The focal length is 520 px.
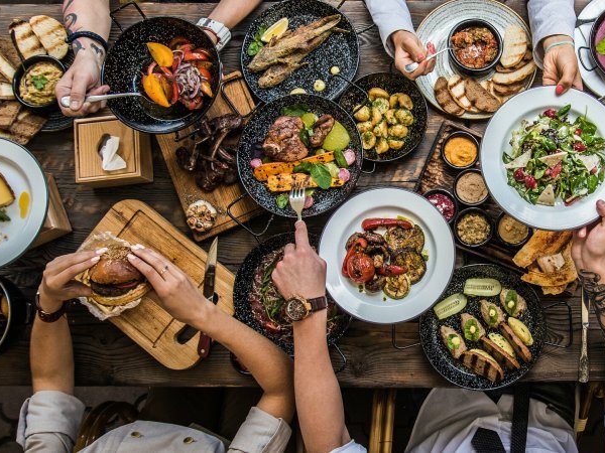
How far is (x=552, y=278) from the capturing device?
2.35 metres

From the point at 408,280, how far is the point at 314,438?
30.6 inches

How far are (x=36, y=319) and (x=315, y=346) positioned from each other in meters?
1.25

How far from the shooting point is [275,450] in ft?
7.12

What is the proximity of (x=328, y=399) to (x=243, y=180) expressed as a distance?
1.01m

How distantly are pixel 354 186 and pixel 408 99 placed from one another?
54 centimetres

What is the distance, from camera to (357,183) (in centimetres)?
250

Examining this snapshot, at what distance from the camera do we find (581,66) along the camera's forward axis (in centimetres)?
251

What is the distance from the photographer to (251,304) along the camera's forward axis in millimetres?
2403

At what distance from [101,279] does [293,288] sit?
30.1 inches

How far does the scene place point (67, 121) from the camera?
2527mm

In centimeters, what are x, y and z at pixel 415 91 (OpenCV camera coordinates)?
(54, -64, 247)

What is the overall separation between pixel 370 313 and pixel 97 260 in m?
1.17

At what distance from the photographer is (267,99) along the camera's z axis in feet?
8.38

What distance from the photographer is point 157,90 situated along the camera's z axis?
7.34 ft

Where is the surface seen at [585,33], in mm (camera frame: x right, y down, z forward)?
(1384, -945, 2554)

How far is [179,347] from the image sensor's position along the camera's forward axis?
240 cm

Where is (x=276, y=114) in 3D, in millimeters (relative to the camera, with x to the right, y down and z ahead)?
(-121, -527, 2443)
